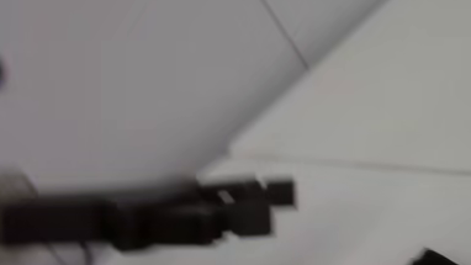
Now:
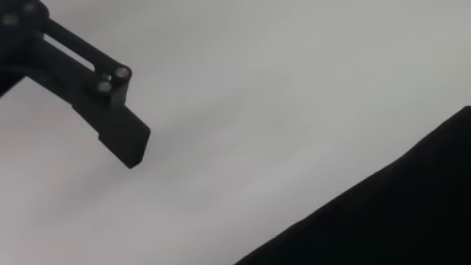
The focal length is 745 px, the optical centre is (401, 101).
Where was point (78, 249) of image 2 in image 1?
out of view
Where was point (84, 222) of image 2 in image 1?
out of view
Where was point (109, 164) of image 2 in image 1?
out of view
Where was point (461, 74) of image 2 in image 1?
[406, 234]
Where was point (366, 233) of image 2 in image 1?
out of view
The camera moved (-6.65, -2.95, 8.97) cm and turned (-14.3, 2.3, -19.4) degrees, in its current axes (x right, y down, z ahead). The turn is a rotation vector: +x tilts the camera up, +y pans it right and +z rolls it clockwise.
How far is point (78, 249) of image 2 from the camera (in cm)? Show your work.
In image 1: out of view, so can't triangulate
Depth by eye ≈ 41.0 cm
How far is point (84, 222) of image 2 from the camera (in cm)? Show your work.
In image 1: out of view, so can't triangulate
Depth by eye ≈ 42.7 cm
